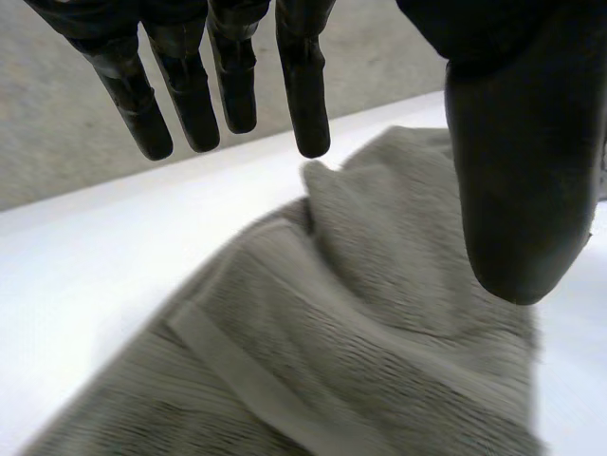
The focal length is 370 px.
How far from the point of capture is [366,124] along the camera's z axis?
2.521ft

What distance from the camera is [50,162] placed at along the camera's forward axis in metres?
0.612

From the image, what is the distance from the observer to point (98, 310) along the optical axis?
29.9 centimetres

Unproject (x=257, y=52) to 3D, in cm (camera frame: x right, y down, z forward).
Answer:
(-9.2, -35.2, 73.1)

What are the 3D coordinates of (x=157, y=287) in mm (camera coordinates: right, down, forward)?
(-127, 49, 323)

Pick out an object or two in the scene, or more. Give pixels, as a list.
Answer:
- cloth (379, 314)

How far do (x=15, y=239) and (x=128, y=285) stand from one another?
24.8 centimetres

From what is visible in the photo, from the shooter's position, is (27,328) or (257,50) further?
(257,50)

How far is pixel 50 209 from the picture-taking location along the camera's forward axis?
0.559 metres

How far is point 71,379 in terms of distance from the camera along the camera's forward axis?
234mm

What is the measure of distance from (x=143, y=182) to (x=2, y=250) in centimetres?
22.8

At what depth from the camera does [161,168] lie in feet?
2.267

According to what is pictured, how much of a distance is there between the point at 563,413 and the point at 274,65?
730mm

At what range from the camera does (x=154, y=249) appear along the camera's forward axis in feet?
1.284

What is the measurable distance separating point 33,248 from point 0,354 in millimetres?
206

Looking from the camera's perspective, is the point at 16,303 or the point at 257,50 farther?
the point at 257,50

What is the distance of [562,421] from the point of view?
0.206 m

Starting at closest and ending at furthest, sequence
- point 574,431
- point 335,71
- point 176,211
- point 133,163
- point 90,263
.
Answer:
point 574,431 → point 90,263 → point 176,211 → point 133,163 → point 335,71
